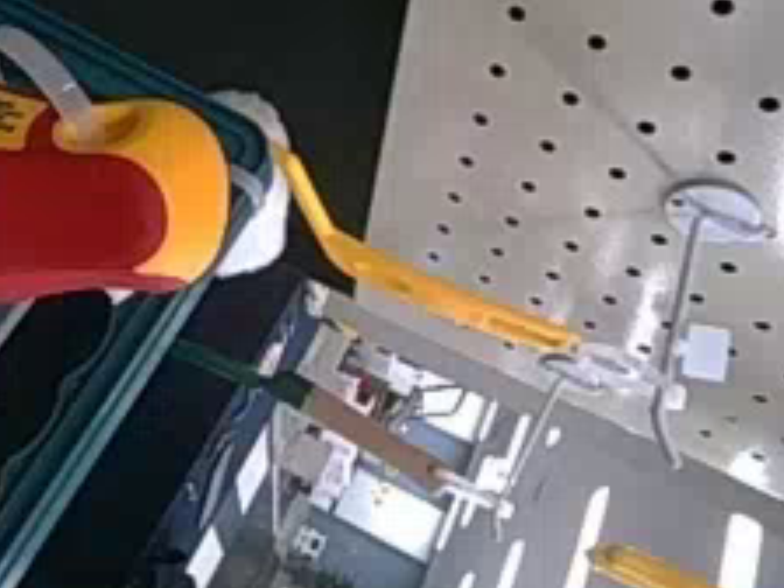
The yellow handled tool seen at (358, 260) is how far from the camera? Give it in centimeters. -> around 27.2 cm
